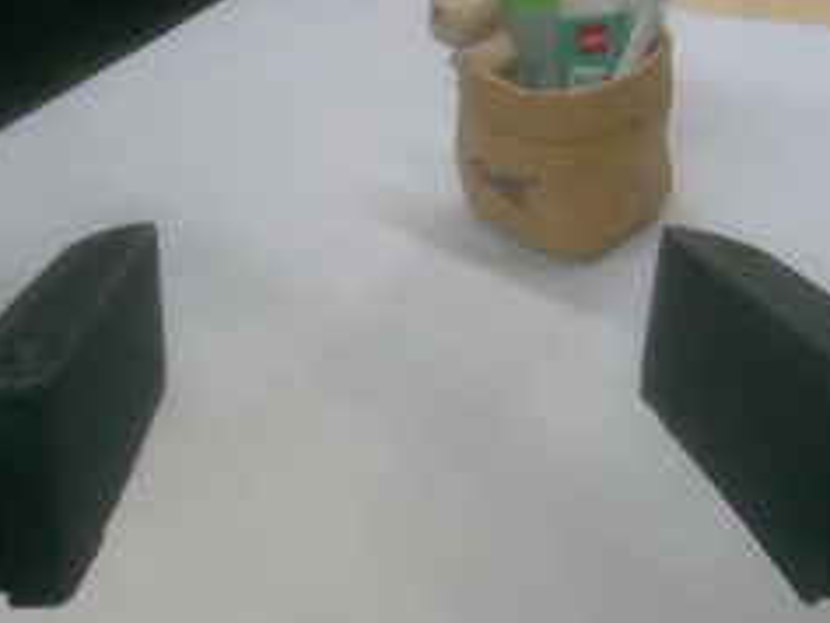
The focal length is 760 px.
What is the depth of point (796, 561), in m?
0.074
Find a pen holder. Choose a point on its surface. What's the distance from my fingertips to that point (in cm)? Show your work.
Where the fingertips would meet: at (394, 279), depth: about 11.2 cm
Pen holder: at (562, 152), depth: about 26.3 cm
Ahead = object depth - fingertip depth = 26.3 - 11.2 = 15.1 cm
Right of the fingertips: about 7.0 cm
Down from the fingertips: about -3.3 cm
Straight-line distance = sqrt(ahead^2 + right^2 + down^2) = sqrt(15.1^2 + 7.0^2 + (-3.3)^2) = 17.0 cm
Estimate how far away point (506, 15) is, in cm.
29.1
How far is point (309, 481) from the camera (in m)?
0.248
